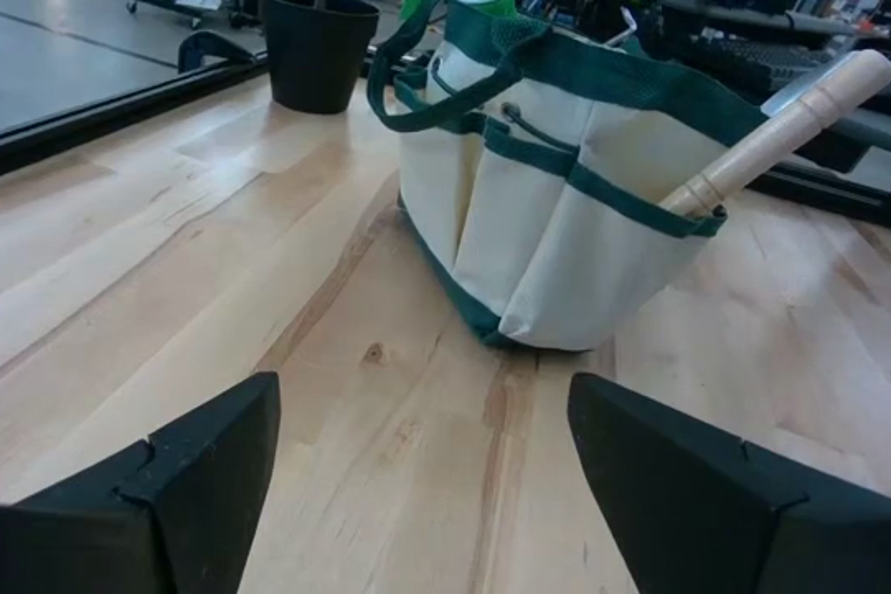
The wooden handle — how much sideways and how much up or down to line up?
169 mm right; 68 mm up
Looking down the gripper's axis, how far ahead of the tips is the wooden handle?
117 mm
